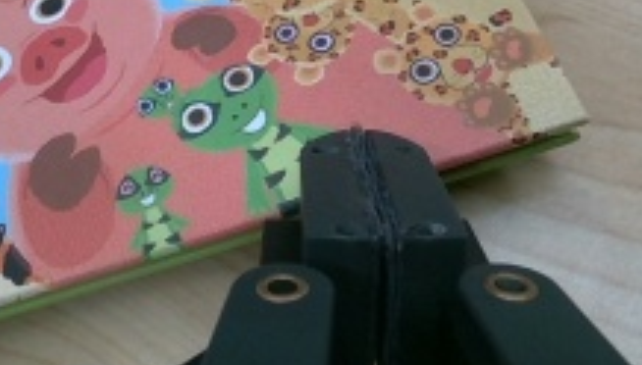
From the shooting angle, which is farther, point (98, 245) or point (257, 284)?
point (98, 245)

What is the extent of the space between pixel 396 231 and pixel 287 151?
0.114 feet

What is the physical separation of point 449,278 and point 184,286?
0.230 ft

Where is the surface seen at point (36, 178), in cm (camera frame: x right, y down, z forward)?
(-5.0, -0.1, 11.1)

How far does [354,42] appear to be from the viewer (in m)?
0.12

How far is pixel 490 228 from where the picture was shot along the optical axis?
0.12 m

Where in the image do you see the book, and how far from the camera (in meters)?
(51, 16), 0.134 meters

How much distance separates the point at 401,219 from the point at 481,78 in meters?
0.04

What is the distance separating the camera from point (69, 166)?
111mm

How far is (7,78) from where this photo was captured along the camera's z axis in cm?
12.6

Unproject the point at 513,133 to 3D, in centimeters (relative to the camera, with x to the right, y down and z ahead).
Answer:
(3.0, -0.8, 10.0)

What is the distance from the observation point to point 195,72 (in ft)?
0.39

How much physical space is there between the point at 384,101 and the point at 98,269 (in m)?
0.06

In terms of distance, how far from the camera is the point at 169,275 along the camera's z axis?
0.13 metres

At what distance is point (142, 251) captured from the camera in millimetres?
100

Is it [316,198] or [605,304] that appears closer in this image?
[316,198]

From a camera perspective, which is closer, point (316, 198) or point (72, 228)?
point (316, 198)

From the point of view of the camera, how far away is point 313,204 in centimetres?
7.9
